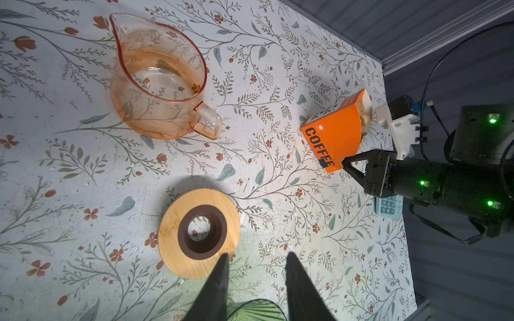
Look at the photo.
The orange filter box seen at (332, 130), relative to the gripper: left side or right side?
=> right
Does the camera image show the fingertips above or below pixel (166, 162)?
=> below
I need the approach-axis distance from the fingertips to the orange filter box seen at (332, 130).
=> ~25.0 cm
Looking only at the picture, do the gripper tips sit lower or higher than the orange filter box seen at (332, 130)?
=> lower
